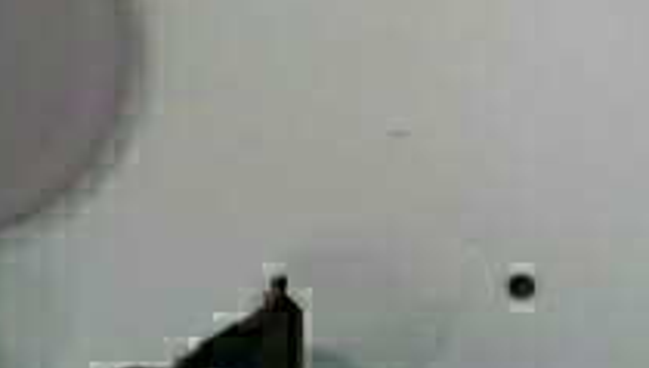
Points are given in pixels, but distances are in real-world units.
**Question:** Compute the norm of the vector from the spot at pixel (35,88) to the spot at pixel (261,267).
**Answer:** roughly 15.4 cm

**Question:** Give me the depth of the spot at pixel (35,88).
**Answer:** roughly 51.0 cm

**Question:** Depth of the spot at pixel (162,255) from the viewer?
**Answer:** roughly 51.6 cm

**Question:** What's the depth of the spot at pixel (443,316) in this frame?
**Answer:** roughly 51.9 cm

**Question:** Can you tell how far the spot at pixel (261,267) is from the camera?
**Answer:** roughly 52.0 cm

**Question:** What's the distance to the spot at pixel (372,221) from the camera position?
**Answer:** roughly 52.4 cm

